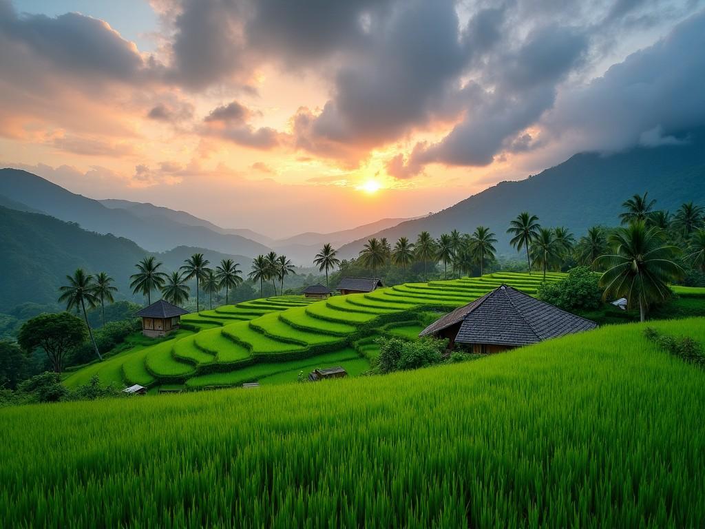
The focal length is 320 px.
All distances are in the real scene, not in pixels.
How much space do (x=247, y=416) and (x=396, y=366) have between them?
37.9 ft

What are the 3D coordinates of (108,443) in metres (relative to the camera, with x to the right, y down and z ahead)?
(-3.09, 2.26, 4.04)

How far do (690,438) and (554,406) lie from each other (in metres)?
1.41

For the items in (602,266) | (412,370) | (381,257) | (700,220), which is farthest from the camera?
(381,257)

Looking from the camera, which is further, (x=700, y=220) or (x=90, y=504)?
(x=700, y=220)

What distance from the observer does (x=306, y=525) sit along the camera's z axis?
6.86 ft

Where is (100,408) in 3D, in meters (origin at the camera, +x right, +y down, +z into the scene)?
(-5.65, 3.24, 7.17)

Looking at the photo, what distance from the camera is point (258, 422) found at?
4590 mm

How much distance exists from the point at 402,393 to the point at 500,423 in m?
2.30

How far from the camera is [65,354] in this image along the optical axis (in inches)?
1606

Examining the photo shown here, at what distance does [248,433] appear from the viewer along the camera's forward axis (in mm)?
4090

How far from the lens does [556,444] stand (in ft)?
11.0

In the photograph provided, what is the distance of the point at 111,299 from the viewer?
4803 cm

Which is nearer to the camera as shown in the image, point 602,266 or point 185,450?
point 185,450

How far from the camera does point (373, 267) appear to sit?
235 feet

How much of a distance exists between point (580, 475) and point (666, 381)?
5.01 meters

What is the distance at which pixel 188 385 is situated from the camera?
77.7 feet

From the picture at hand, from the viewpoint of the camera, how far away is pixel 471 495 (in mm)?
2525

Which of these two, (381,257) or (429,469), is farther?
(381,257)

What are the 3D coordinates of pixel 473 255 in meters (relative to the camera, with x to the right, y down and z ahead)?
(23.55, -1.68, 62.25)

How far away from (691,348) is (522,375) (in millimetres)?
5178

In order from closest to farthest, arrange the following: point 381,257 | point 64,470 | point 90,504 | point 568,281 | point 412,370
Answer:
1. point 90,504
2. point 64,470
3. point 412,370
4. point 568,281
5. point 381,257

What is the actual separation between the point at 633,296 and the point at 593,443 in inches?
1031
